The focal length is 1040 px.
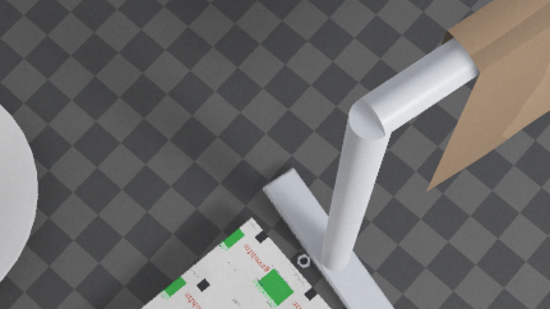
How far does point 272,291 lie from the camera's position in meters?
0.799

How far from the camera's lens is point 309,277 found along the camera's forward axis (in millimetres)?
831

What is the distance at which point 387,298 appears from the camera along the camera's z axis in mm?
826

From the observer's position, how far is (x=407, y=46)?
2.918 ft

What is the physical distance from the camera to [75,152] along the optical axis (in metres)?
0.862

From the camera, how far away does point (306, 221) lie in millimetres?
832

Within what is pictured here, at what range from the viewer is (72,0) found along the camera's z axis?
35.55 inches

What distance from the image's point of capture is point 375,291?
2.674ft

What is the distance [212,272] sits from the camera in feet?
2.637
